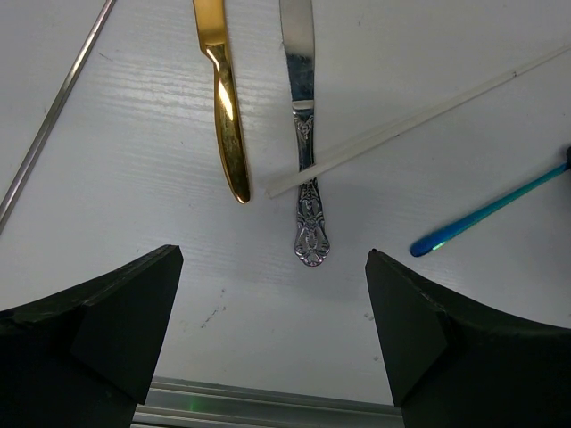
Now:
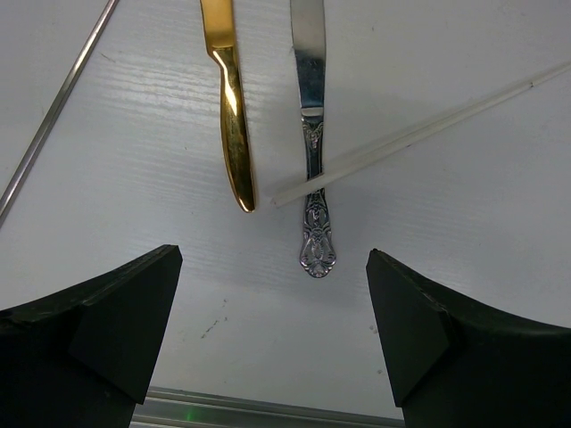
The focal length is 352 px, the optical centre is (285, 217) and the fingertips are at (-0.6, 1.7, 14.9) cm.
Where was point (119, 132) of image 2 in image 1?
[118, 128]
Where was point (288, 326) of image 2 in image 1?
[285, 315]
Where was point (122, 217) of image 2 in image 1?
[122, 210]
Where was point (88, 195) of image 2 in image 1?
[89, 190]
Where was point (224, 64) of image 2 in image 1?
[216, 60]
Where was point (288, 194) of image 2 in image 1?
[281, 185]
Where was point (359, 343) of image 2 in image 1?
[356, 332]
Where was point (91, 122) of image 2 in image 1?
[91, 119]
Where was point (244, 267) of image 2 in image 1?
[240, 257]
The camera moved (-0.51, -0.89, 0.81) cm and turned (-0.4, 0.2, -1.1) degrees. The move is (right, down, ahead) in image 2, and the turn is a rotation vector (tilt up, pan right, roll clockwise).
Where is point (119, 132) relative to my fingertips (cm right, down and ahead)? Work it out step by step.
In image 1: (118, 128)
Lens distortion: small
Corrected for the turn = (118, 128) rotated by (0.4, -0.2, 1.1) degrees = (118, 122)
Shift in y = 122 − 132 = -10 px
Pixels from centre = 122 − 217 = -95 px
Depth = (focal length × move down − pixels from centre × move ahead) ÷ shift = (352 × (-0.89) − (-95) × 0.81) ÷ (-10) = (-313.28 − (-76.95)) ÷ (-10) = -236.33 ÷ (-10) = 23.6 cm
Right of the camera = (x − centre x) × depth ÷ focal length = (119 − 285) × 23.6 ÷ 352 = -11.1 cm
Down from the camera = (y − centre y) × depth ÷ focal length = (132 − 217) × 23.6 ÷ 352 = -5.7 cm
Offset = (right, down, depth) − fingertips = (-11.1, -5.7, 23.6) − (-0.6, 1.7, 14.9) = (-10.5, -7.4, 8.7) cm
If I closed now, would that point be between the fingertips? no
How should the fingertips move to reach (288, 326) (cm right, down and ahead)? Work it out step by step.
In image 1: (285, 315)
Lens distortion: small
Corrected for the turn = (285, 315) rotated by (0.4, -0.2, 1.1) degrees = (282, 312)
Shift in y = 312 − 326 = -14 px
Pixels from centre = 312 − 217 = 95 px
Depth = (focal length × move down − pixels from centre × move ahead) ÷ shift = (352 × (-0.89) − 95 × 0.81) ÷ (-14) = (-313.28 − 76.95) ÷ (-14) = -390.23 ÷ (-14) = 27.9 cm
Right of the camera = (x − centre x) × depth ÷ focal length = (288 − 285) × 27.9 ÷ 352 = 0.2 cm
Down from the camera = (y − centre y) × depth ÷ focal length = (326 − 217) × 27.9 ÷ 352 = 8.6 cm
Offset = (right, down, depth) − fingertips = (0.2, 8.6, 27.9) − (-0.6, 1.7, 14.9) = (0.8, 6.9, 13.0) cm
If I closed now, would that point be between the fingertips? no
